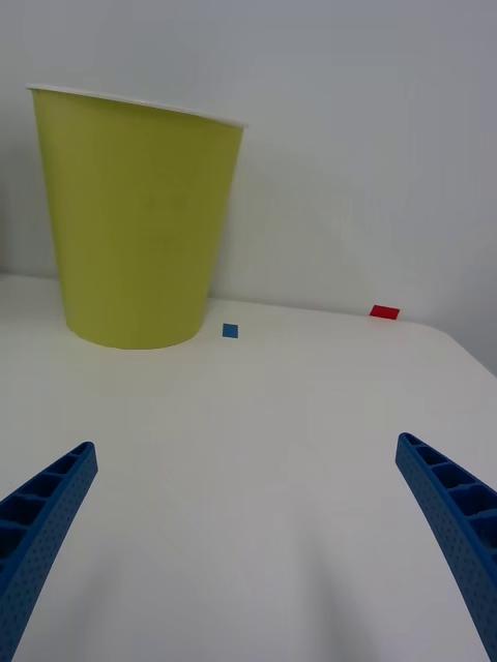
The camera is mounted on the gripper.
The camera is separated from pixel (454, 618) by 21.8 cm.
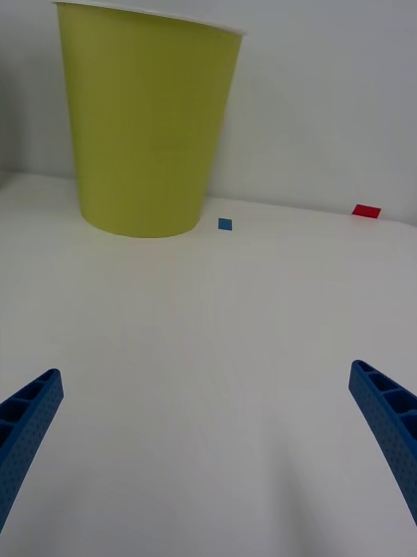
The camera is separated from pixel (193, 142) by 41.5 cm.
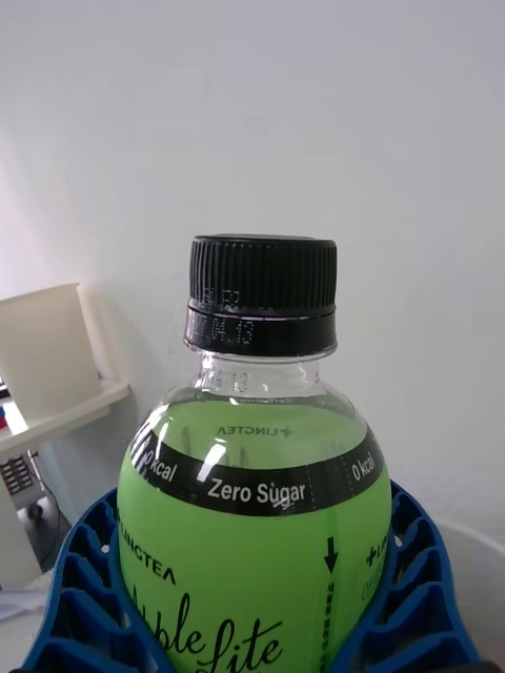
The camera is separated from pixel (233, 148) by 40.9 cm.
